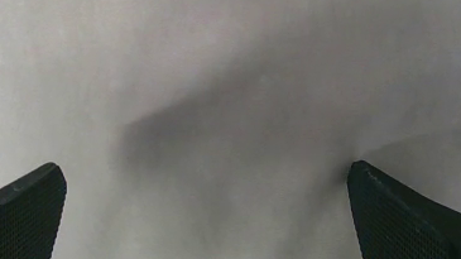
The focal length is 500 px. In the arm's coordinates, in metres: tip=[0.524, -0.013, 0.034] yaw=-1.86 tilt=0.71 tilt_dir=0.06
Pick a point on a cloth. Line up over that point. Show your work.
Cloth: at (196, 4)
Going straight down, the gripper lands at: (219, 156)
Gap right in the picture ≈ -0.007 m
Gap up in the picture ≈ 0.050 m
Picture right, in the arm's axes = (cos(yaw), sin(yaw)) = (cos(-1.86), sin(-1.86)) = (-0.285, -0.958)
Picture up, in the arm's axes = (-sin(yaw), cos(yaw)) = (0.958, -0.285)
Move = gap right × picture right + gap up × picture up = -0.007 × (-0.285, -0.958) + 0.050 × (0.958, -0.285) = (0.050, -0.008) m
Target = tip + move = (0.524, -0.013) + (0.050, -0.008) = (0.574, -0.021) m
Length of the move = √(0.050² + (-0.008)²) = 0.051 m
Already lined up (within 0.02 m)? 0.051 ≥ 0.02, so no
